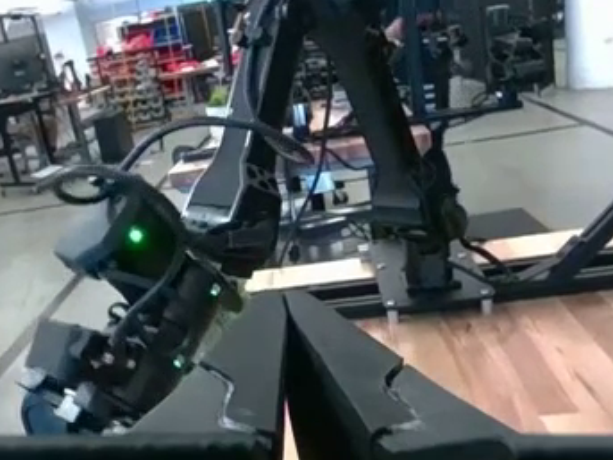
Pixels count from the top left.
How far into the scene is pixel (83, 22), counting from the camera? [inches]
209.3
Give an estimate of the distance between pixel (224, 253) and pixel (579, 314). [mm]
457
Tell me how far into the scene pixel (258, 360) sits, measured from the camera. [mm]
76
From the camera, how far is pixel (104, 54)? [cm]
534.8
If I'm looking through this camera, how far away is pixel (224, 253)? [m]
0.412
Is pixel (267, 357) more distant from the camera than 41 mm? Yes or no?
yes
